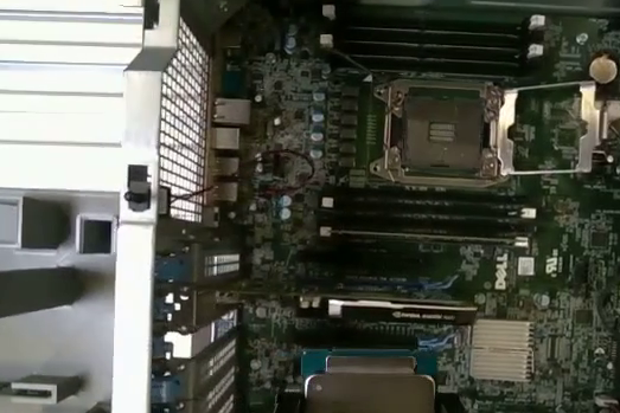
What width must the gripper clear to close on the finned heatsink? I'd put it at 4.5 centimeters.
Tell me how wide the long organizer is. I can't find the long organizer in this picture.
